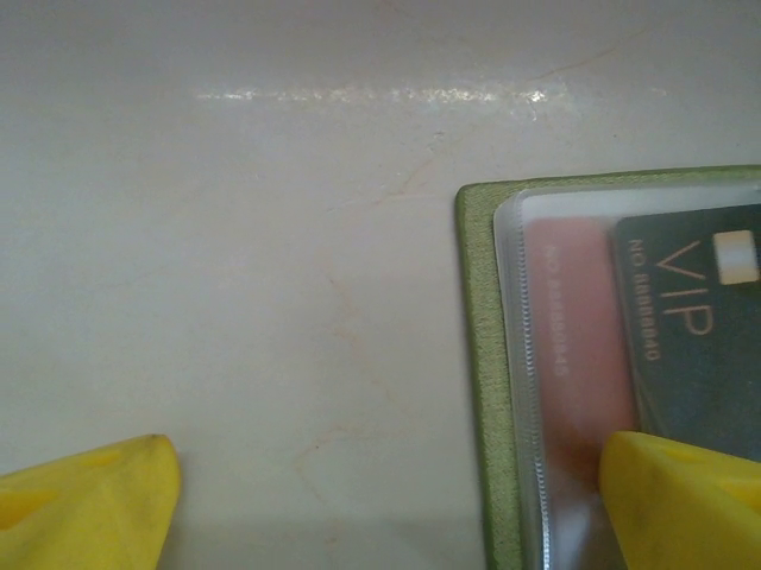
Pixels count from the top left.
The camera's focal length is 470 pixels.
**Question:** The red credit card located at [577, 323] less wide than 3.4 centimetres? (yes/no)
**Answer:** yes

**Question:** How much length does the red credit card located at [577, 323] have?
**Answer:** approximately 5.6 centimetres

